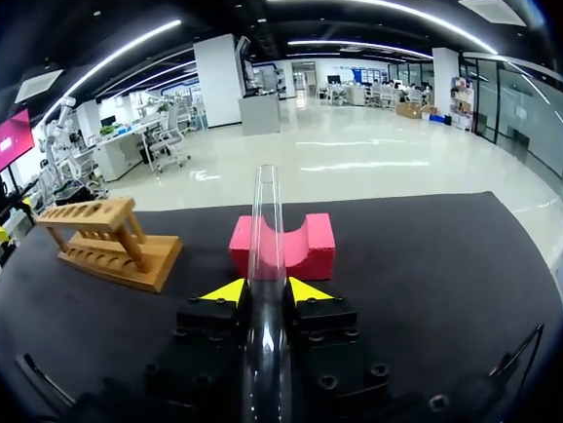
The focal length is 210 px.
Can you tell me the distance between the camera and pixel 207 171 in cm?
251.8

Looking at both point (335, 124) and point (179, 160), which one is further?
point (335, 124)

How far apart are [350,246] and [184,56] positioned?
6232 millimetres

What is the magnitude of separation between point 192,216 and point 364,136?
3.51 metres

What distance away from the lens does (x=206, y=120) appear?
178.43 inches

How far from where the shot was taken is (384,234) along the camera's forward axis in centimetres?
20.0

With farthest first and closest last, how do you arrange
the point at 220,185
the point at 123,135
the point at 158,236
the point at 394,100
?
1. the point at 394,100
2. the point at 123,135
3. the point at 220,185
4. the point at 158,236

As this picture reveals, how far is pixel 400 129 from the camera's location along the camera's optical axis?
3495 millimetres

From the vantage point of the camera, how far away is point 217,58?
3.64 metres

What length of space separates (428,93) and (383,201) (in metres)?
6.63

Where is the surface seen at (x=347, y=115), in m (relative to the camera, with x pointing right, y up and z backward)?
(1.606, 2.296, -4.408)

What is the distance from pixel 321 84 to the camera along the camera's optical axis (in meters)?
5.26

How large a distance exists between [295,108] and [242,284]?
18.818 ft

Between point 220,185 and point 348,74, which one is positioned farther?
point 348,74

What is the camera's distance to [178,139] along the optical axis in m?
2.68

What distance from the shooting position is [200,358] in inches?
2.03

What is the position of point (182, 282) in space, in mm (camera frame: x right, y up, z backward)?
(-91, -67, -168)

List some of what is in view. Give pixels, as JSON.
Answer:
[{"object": "clear glass test tube", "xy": [263, 232]}]
